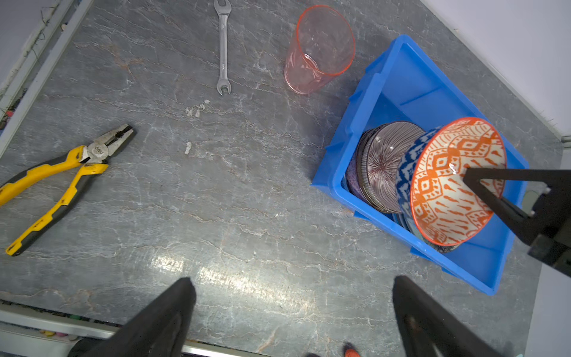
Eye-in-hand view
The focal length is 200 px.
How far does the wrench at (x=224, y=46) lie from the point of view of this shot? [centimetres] 30.4
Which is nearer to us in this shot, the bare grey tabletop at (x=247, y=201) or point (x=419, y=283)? bare grey tabletop at (x=247, y=201)
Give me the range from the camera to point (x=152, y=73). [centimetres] 27.5
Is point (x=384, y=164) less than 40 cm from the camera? yes
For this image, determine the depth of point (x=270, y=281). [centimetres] 31.9
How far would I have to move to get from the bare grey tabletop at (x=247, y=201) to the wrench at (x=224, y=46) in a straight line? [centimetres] 22.2
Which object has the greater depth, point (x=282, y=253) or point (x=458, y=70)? point (x=458, y=70)
